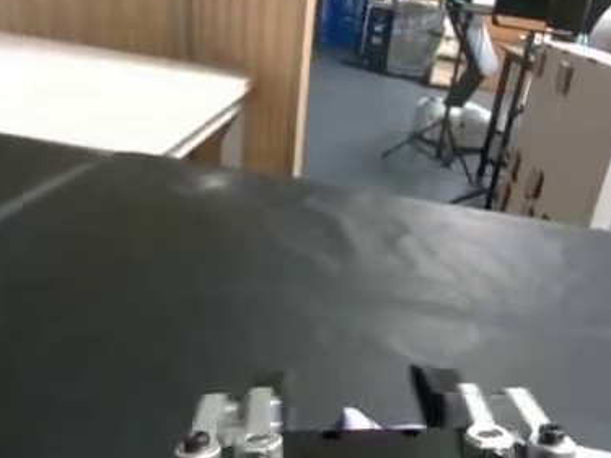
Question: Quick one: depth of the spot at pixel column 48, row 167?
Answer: 51.2 cm

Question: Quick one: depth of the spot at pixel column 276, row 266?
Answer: 38.9 cm

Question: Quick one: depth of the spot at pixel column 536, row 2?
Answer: 193.0 cm

